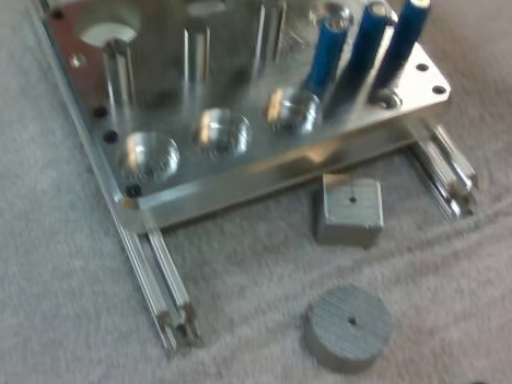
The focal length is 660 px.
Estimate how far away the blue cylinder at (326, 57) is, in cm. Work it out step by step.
Real size ≈ 5.1 cm
Edge pixels: (317, 96), (337, 18)
Apparent size = sqrt((337 - 317)^2 + (96 - 18)^2) = 81 px
Depth = focal length * real size / apparent size = 660 * 5.1 / 81 = 41.6 cm
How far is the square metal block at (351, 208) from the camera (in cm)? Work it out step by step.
Real size ≈ 4.6 cm
Edge pixels: (349, 245), (354, 178)
Apparent size = sqrt((354 - 349)^2 + (245 - 178)^2) = 67 px
Depth = focal length * real size / apparent size = 660 * 4.6 / 67 = 45.3 cm
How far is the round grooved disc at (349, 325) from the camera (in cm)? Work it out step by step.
Real size ≈ 5.3 cm
Edge pixels: (329, 369), (366, 292)
Apparent size = sqrt((366 - 329)^2 + (369 - 292)^2) = 85 px
Depth = focal length * real size / apparent size = 660 * 5.3 / 85 = 41.2 cm
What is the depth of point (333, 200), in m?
0.450
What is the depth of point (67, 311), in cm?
44.1
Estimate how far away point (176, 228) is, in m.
0.472
